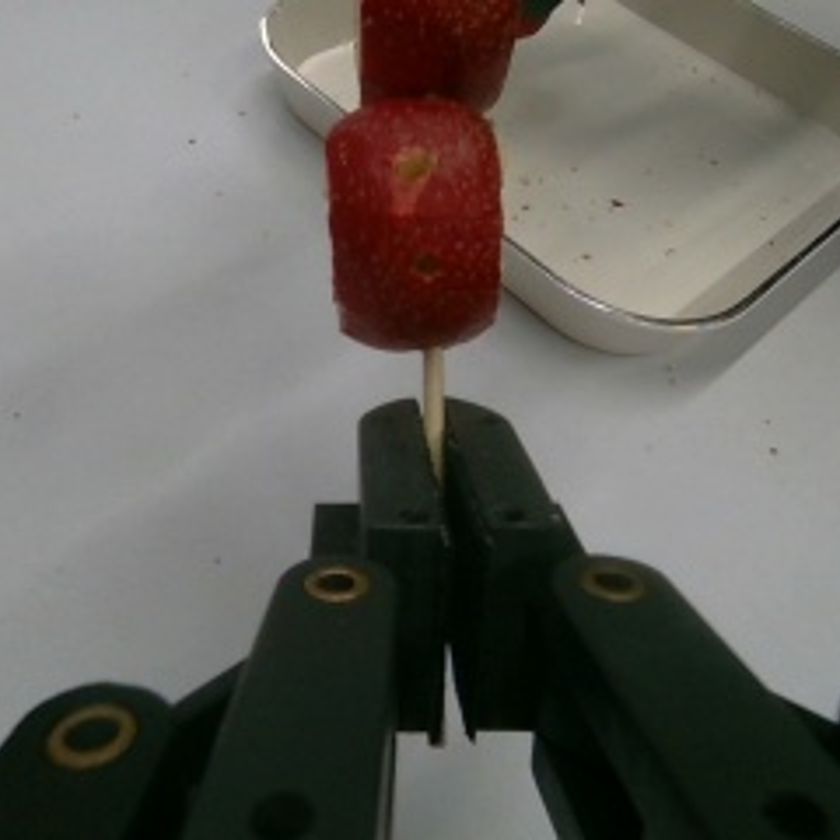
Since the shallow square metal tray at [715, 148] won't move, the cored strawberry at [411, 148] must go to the right in the image to meet it.
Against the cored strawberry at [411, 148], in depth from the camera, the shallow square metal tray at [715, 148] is farther.
